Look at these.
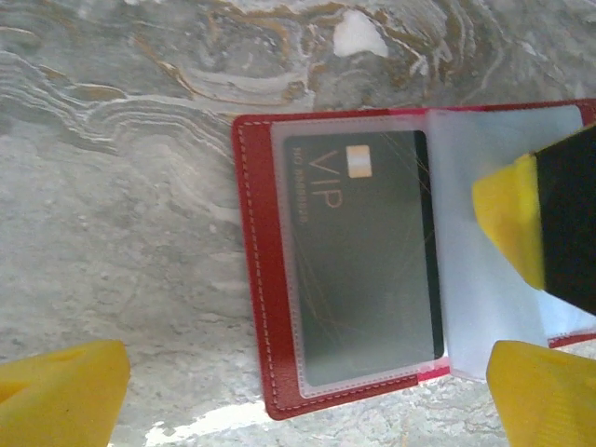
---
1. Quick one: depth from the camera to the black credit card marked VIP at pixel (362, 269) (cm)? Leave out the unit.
12.9
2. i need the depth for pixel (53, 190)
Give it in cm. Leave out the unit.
11.5
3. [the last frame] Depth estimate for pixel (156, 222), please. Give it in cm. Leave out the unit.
12.2
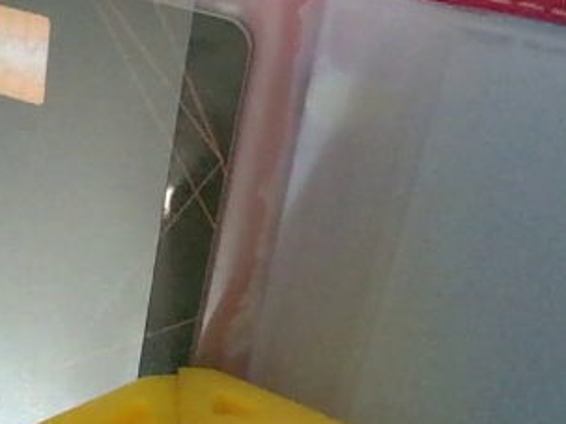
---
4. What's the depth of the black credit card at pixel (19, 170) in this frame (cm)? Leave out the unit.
9.5
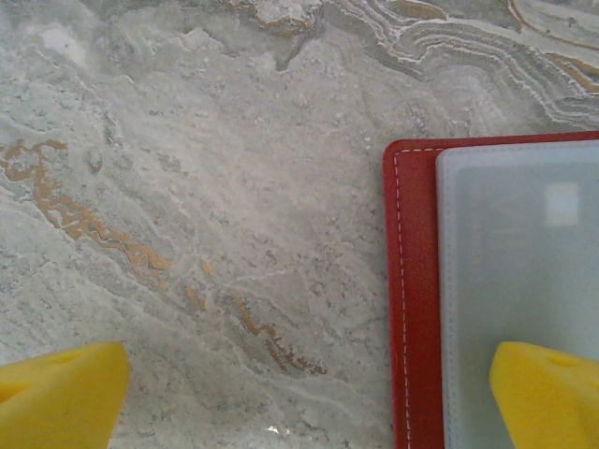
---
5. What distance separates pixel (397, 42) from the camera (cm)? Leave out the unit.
10.6
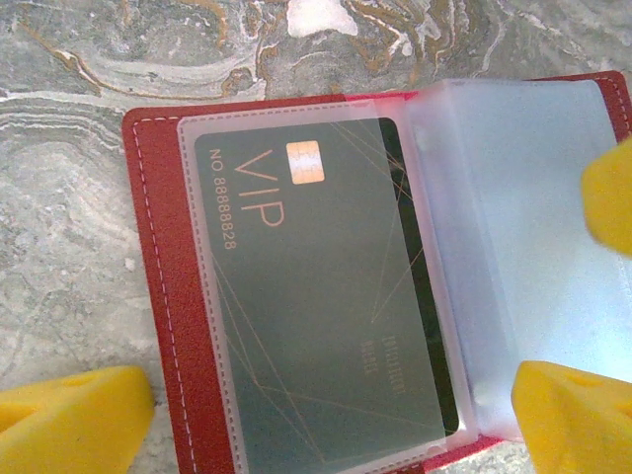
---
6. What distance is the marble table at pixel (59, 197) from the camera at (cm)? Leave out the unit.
9.4
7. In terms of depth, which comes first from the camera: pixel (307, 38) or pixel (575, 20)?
pixel (307, 38)
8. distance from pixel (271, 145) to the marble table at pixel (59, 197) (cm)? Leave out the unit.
5.3
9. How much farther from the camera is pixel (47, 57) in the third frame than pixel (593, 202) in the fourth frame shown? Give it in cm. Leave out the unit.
3.9
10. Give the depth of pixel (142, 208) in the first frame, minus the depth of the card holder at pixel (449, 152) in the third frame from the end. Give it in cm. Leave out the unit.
4.2
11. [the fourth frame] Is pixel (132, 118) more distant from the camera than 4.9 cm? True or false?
True
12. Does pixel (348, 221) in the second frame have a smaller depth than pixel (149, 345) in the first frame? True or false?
True
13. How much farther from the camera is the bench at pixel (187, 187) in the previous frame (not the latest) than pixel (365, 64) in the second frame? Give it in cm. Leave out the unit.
3.1
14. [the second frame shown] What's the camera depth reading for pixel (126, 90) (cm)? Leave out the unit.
8.6
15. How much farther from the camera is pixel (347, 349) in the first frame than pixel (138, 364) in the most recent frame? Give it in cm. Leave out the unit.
3.5
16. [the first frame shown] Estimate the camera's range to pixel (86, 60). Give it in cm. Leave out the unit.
11.6
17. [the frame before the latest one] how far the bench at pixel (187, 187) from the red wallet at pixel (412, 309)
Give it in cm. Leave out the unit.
7.3
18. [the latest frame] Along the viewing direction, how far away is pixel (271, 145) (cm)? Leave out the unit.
9.8
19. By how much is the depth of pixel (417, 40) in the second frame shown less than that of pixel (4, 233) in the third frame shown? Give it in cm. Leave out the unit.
3.7
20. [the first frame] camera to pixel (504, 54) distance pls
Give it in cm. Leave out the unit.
15.1
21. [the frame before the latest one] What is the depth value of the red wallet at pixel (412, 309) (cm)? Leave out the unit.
10.0
